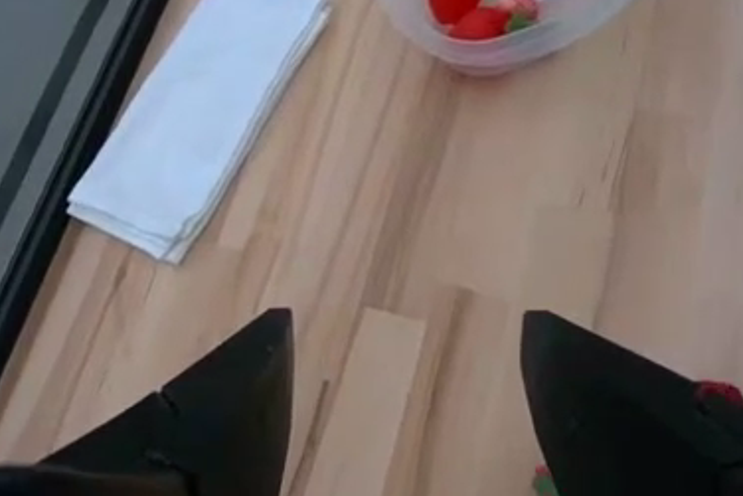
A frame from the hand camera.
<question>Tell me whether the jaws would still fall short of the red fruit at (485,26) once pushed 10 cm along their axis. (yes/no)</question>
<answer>yes</answer>
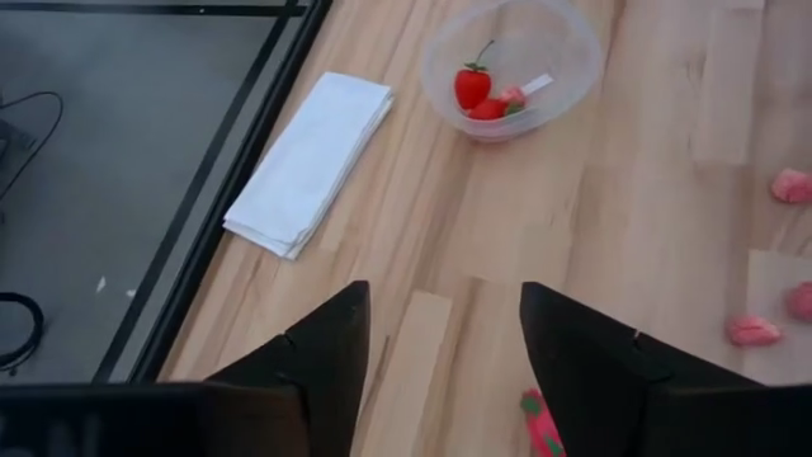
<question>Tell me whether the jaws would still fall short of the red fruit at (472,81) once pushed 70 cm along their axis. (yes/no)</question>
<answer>no</answer>
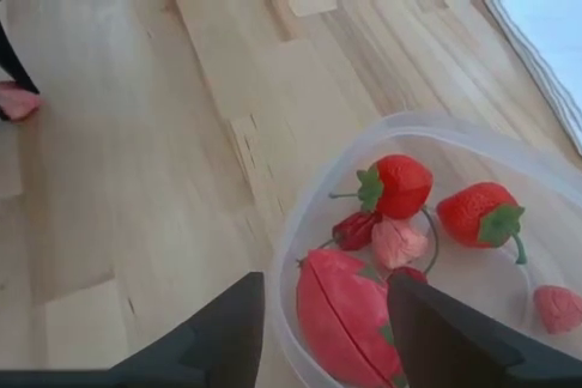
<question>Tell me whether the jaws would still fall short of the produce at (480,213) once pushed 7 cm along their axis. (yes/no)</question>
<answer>yes</answer>
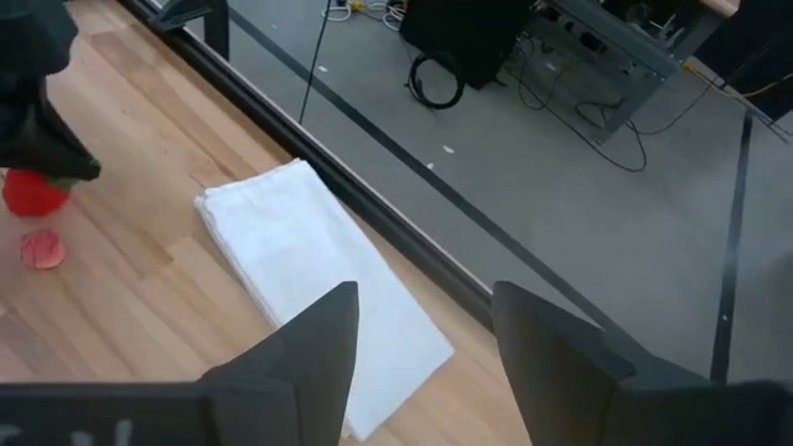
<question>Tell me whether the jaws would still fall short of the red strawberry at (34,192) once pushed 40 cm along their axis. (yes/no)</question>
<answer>no</answer>
